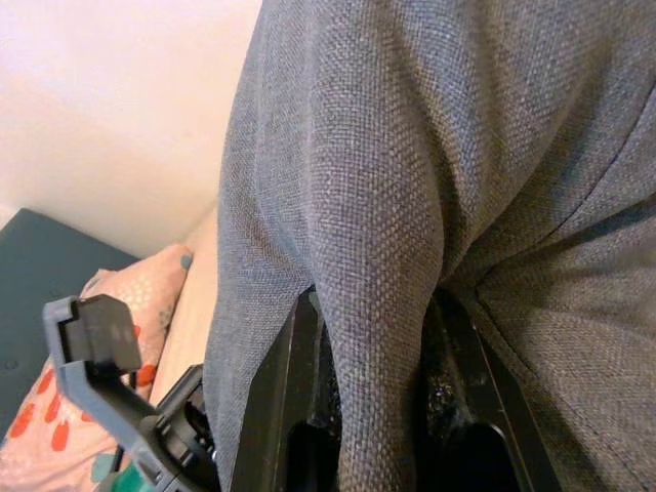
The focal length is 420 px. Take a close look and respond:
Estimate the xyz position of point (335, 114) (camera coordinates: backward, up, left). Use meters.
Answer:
(-0.070, 0.021, -0.001)

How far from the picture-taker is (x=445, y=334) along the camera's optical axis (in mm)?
69

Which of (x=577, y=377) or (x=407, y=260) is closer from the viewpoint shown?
(x=407, y=260)

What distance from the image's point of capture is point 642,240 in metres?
0.094

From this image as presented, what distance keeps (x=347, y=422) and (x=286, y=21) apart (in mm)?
83

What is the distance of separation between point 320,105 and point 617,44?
0.053m

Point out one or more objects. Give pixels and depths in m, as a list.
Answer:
- pillow [378,265]: 0.063 m

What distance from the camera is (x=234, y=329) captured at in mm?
127

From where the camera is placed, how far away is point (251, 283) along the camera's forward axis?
0.403 ft

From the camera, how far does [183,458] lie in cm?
16.7

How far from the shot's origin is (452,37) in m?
0.069

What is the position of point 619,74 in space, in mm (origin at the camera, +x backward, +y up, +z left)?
(-77, 31, -54)

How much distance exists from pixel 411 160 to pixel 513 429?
0.140 feet

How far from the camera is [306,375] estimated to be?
2.57 inches

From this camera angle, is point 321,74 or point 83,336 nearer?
point 321,74

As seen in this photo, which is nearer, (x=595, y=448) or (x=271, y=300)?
(x=595, y=448)

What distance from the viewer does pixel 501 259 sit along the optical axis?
0.099 metres

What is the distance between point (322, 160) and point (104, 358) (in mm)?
162
